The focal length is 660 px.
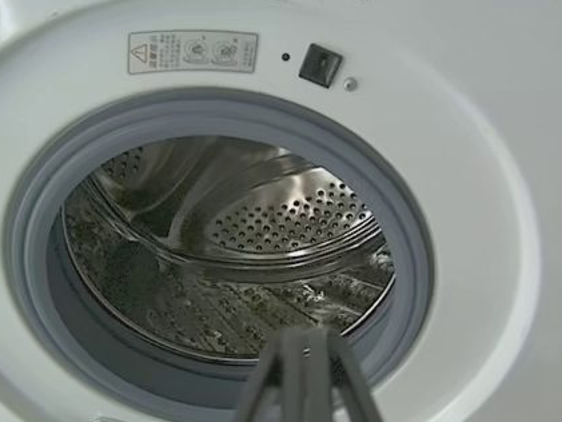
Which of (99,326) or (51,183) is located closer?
(51,183)

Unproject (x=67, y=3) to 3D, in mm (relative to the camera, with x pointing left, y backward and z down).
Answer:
(121, -396, -115)

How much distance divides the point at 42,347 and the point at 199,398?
15.2 cm

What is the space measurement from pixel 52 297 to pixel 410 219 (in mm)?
295

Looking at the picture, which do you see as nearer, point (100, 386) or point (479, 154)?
point (479, 154)

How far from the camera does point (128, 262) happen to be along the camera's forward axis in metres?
0.864

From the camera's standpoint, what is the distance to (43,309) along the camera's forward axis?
544mm

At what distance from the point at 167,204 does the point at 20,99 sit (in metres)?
0.484

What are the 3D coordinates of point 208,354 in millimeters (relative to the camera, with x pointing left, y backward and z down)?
(77, -684, 151)

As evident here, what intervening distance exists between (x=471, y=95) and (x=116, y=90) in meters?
0.223

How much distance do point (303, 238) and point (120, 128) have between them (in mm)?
502

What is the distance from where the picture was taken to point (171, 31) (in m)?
0.420

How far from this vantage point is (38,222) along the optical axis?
48.8 centimetres

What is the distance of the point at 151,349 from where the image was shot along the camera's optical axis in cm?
65.0

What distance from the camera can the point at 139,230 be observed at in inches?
36.93

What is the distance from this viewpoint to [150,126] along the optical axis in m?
0.452

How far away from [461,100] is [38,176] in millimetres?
288

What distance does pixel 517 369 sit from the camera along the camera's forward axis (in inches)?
21.13

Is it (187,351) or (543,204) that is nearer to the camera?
(543,204)

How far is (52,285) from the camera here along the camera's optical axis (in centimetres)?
54.7

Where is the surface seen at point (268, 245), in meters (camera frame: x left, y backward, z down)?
(0.019, -0.947, 0.050)
